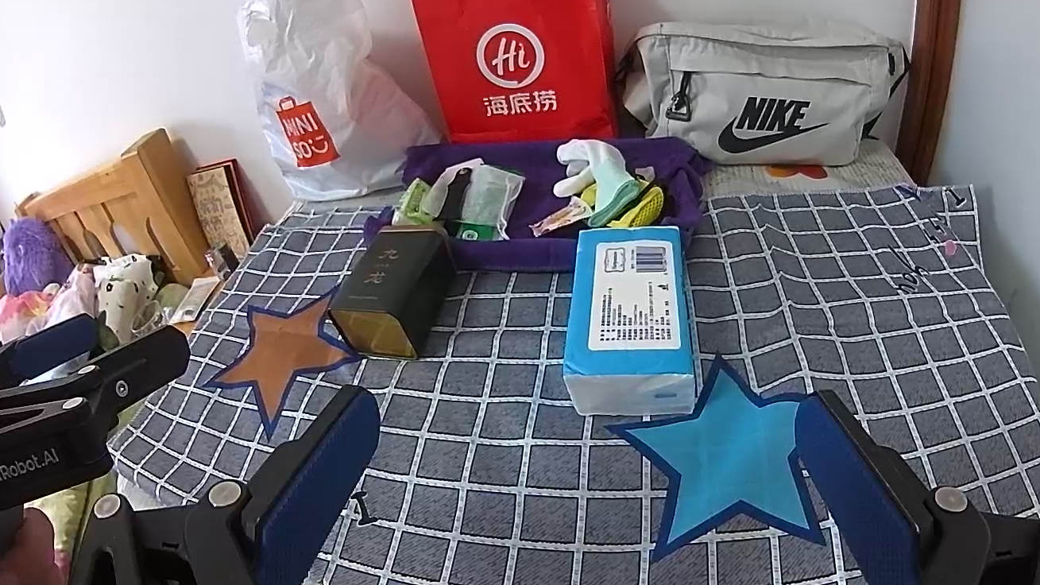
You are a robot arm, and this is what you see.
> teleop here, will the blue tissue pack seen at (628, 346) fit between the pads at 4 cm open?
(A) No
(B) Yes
(A)
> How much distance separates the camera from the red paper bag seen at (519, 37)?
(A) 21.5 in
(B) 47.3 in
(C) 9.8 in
(A)
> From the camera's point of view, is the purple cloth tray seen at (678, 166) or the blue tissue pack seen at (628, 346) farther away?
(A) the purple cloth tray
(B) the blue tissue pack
(A)
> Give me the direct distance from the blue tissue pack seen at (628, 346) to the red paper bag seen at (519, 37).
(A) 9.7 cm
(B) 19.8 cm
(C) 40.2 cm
(C)
